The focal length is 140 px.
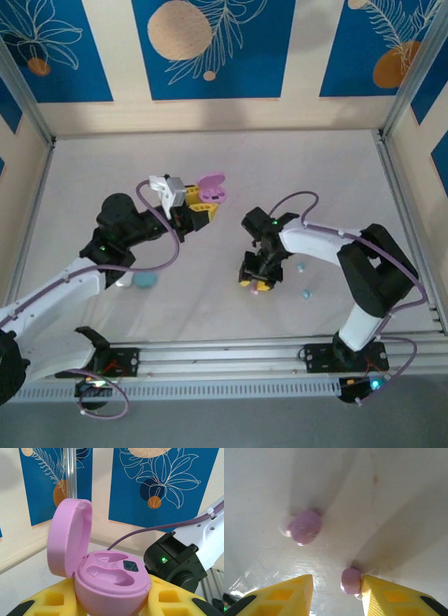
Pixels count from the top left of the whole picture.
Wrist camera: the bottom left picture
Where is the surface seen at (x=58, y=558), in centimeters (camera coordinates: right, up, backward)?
(-2.5, -1.2, -6.7)

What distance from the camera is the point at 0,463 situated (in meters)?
0.472

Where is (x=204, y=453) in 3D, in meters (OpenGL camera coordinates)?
(0.354, 0.300, -0.539)

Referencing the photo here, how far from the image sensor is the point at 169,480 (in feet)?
2.022

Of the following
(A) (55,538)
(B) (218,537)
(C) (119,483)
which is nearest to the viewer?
(A) (55,538)

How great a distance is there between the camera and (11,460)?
1.636 feet

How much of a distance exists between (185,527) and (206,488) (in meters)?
0.465

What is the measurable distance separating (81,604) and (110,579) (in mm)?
18

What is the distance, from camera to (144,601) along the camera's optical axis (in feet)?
0.226

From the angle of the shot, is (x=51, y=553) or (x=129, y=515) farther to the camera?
(x=129, y=515)

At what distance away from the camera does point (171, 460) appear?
58.8 centimetres

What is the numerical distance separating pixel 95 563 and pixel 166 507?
0.646 metres

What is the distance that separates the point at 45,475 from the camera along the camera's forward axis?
2.116 ft

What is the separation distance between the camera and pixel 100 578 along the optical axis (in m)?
0.075

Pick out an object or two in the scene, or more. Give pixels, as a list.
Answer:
- open pink charging case (110,584)

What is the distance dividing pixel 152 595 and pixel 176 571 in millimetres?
143

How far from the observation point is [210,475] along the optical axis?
21.84 inches

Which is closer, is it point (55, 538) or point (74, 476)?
point (55, 538)
